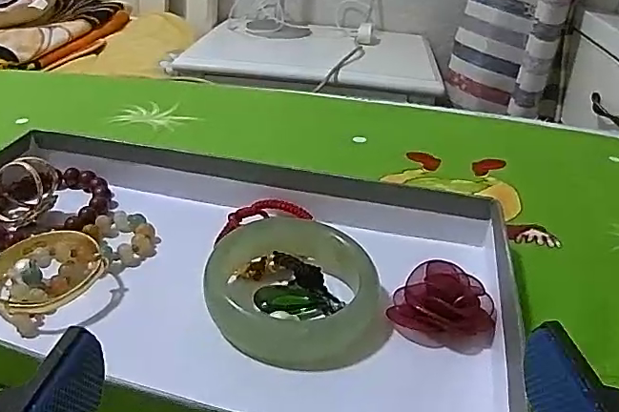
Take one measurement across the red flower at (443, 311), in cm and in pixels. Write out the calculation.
True size ~ 3.7 cm
Endpoints: (435, 345), (455, 264)
Apparent size = sqrt((455 - 435)**2 + (345 - 264)**2) = 83 px
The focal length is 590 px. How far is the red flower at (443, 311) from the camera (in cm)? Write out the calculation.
Distance from the camera = focal length * true size / apparent size = 590 * 3.7 / 83 = 26.3 cm
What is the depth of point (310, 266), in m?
0.267
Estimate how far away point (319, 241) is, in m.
0.280
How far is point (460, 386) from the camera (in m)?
0.228
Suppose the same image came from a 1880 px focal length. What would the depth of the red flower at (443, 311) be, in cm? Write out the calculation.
Distance from the camera = focal length * true size / apparent size = 1880 * 3.7 / 83 = 83.8 cm
